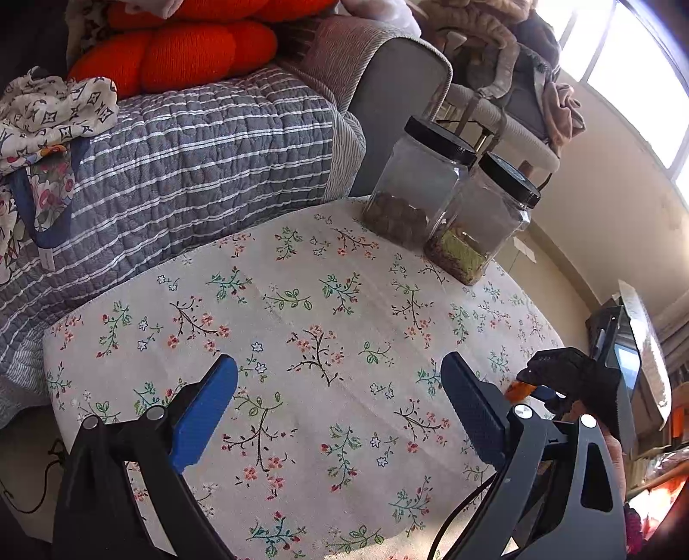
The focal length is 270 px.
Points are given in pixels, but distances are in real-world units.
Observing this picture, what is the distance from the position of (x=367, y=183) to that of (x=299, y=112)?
0.195 m

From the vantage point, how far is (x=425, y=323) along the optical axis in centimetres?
27.6

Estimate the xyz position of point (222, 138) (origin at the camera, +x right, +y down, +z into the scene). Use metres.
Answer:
(-0.107, -0.135, 0.199)

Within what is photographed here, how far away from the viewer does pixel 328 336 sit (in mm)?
233

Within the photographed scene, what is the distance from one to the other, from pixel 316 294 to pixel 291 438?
0.443ft

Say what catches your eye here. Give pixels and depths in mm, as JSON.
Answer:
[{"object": "counter", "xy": [302, 328], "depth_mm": 230}, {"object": "sofa", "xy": [207, 172], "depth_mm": 204}]

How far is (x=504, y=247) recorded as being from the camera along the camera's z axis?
1070 millimetres

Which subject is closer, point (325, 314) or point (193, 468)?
point (193, 468)

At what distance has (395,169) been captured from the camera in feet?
0.957

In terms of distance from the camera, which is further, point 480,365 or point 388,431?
point 480,365

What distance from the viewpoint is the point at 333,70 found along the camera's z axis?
0.836 feet

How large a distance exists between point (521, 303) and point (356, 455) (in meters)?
0.362

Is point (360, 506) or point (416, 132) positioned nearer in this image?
point (360, 506)

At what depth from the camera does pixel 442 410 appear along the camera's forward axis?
0.717 feet

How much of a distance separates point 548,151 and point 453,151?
2.385 ft

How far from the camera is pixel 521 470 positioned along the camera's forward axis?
1.67 inches

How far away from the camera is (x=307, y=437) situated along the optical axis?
17.3 centimetres

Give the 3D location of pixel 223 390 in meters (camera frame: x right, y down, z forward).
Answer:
(-0.046, 0.042, 0.093)
